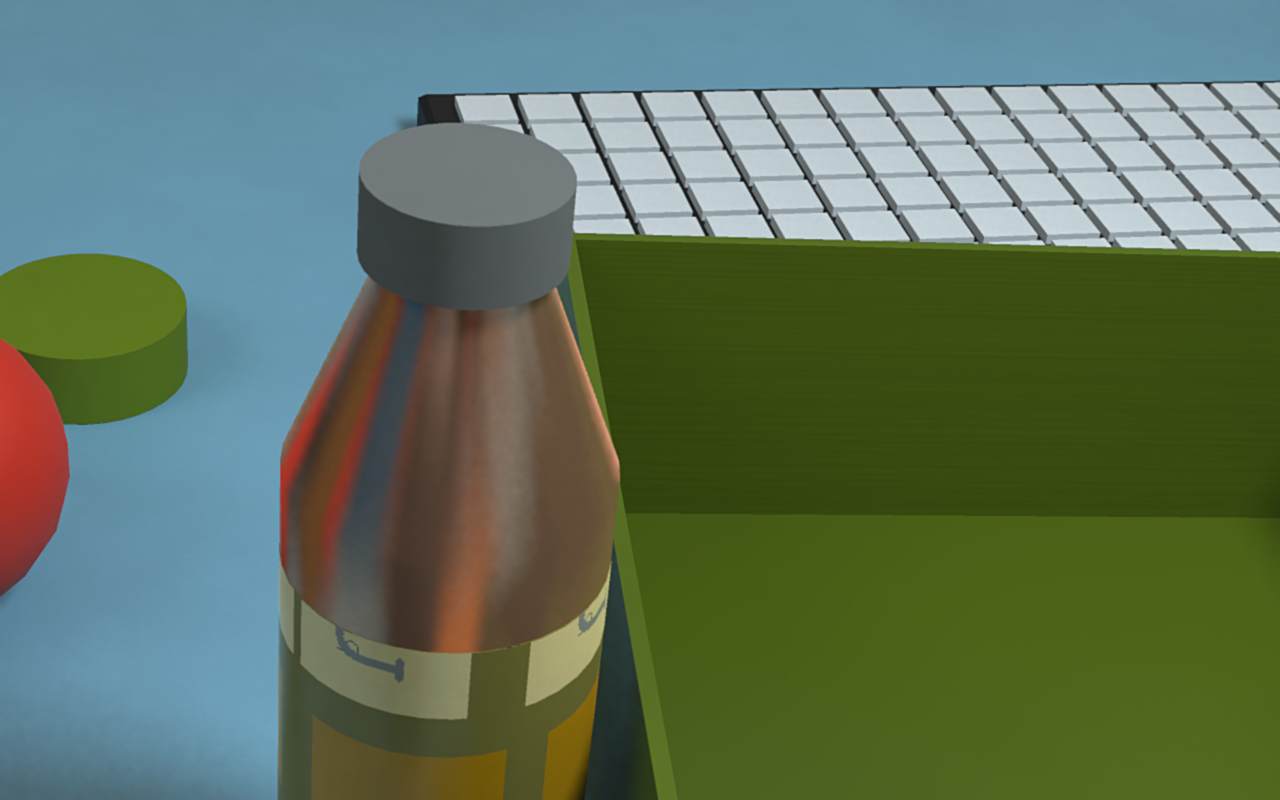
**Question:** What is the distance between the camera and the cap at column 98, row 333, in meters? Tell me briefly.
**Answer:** About 0.514 meters.

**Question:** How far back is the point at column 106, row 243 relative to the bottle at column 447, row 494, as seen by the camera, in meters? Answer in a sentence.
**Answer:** Depth difference is 0.283 meters.

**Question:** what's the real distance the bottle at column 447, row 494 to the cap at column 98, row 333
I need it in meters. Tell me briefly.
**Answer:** Approximately 0.237 meters.

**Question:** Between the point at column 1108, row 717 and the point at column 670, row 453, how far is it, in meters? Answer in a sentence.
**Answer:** That's roughly 0.113 meters.

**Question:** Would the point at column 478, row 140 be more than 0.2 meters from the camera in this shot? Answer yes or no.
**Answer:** Yes.

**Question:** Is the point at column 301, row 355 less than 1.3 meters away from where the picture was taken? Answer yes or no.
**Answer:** Yes.

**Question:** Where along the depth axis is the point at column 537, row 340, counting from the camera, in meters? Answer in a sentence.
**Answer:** It's 0.303 meters away.

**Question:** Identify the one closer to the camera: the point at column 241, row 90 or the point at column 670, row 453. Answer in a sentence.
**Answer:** The point at column 670, row 453 is in front.

